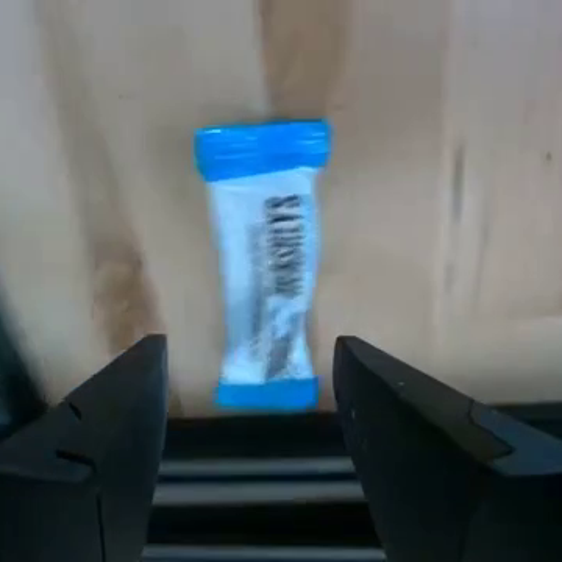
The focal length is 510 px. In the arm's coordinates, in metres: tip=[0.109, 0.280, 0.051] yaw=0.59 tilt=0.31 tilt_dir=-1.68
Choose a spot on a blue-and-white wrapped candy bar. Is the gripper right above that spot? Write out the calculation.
Blue-and-white wrapped candy bar: pixel (263, 263)
Going straight down, the gripper lands at: (283, 264)
Offset right in the image ≈ -0.006 m
Offset up in the image ≈ 0.000 m
Image right, in the arm's axes = (cos(yaw), sin(yaw)) = (cos(0.59), sin(0.59)) = (0.831, 0.556)
Image up, in the arm's axes = (-sin(yaw), cos(yaw)) = (-0.556, 0.831)
Move = offset right · image right + offset up · image up = -0.006 · (0.831, 0.556) + 0.000 · (-0.556, 0.831) = (-0.005, -0.003) m
Goal = tip + move = (0.109, 0.280) + (-0.005, -0.003) = (0.104, 0.277) m
Distance to move = √((-0.005)² + (-0.003)²) = 0.006 m
Lined up (within 0.02 m)? 0.006 < 0.02, so yes
